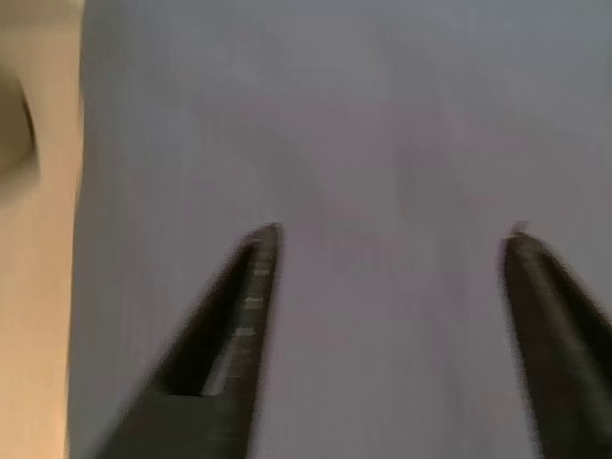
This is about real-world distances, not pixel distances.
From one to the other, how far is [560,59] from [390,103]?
0.314 feet

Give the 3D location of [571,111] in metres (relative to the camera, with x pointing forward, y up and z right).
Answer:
(0.261, 0.061, 0.137)

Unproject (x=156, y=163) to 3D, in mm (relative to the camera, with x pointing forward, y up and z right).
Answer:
(270, 32, -74)

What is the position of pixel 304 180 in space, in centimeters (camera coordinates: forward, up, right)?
(25.8, 2.3, 0.0)

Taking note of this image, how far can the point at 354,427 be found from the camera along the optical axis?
8.57 inches

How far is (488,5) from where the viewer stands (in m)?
0.286

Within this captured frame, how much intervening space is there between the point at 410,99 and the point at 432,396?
14.8 centimetres

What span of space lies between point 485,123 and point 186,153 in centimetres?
15.2

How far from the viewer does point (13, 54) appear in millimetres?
974

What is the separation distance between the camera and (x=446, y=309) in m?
0.228

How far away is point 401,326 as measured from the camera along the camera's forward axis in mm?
228

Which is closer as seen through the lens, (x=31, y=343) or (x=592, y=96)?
(x=592, y=96)

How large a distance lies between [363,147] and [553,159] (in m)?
0.094

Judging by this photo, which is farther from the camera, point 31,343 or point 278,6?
point 31,343

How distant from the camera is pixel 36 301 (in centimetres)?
82.9

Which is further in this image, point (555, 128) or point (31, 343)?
point (31, 343)

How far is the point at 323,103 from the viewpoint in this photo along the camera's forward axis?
0.272 metres

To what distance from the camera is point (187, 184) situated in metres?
0.264

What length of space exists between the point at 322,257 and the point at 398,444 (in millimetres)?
89

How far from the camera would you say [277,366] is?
23.0cm

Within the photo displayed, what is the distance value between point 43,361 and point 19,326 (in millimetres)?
68
